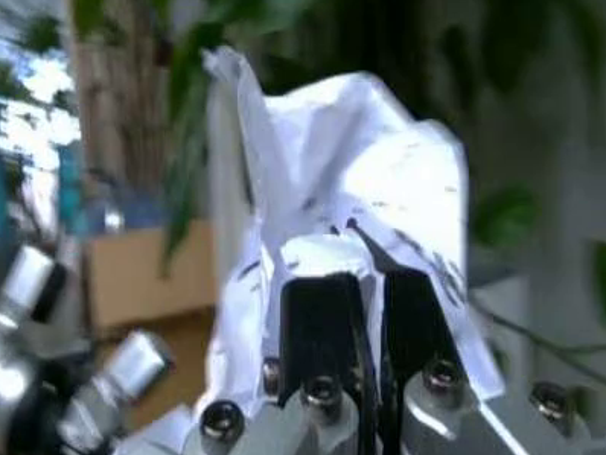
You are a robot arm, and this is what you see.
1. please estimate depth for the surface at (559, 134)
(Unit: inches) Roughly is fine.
35
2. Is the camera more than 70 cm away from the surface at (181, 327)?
yep
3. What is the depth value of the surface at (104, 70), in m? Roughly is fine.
1.66
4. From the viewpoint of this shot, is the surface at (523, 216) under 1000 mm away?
yep
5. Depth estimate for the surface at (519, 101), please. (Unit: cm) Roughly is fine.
95
